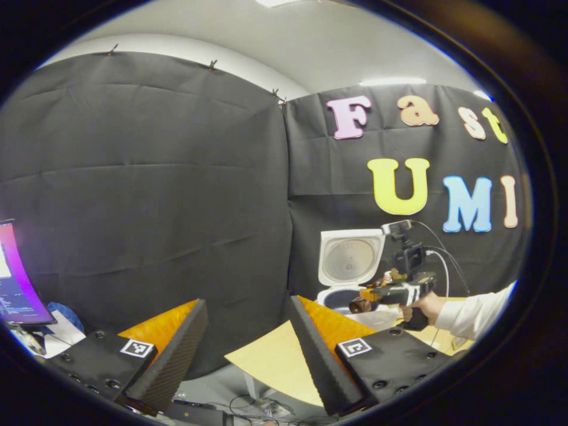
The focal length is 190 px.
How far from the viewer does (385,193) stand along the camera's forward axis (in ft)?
3.03

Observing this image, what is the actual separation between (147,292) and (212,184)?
61.5cm

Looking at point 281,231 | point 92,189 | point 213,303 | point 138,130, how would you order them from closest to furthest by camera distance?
point 92,189 < point 138,130 < point 213,303 < point 281,231

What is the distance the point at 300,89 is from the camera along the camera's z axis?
2399mm

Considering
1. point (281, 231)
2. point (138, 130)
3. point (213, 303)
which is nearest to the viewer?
point (138, 130)

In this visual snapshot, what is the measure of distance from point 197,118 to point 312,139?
0.75 metres

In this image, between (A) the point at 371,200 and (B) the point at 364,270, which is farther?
(A) the point at 371,200

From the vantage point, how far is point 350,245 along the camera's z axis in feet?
2.21

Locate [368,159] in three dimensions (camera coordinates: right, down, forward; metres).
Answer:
(0.497, -0.343, 0.977)

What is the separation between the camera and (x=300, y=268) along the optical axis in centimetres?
122.8

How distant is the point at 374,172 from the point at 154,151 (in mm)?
1081

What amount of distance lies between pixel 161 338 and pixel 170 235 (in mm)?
691

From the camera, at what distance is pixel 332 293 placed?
69.4 cm

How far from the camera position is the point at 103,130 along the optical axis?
0.39 meters

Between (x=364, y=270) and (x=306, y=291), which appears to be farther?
(x=306, y=291)

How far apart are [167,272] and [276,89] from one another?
1706 millimetres

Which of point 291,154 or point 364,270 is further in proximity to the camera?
point 291,154

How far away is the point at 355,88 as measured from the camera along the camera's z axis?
3.121ft

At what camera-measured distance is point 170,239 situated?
2.105ft

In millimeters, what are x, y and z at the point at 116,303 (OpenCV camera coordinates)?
(-627, 412, 430)

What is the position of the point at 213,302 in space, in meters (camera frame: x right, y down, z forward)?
(-0.328, 0.509, 0.792)

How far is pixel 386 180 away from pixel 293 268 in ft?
2.85

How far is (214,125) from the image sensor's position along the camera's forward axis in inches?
31.80
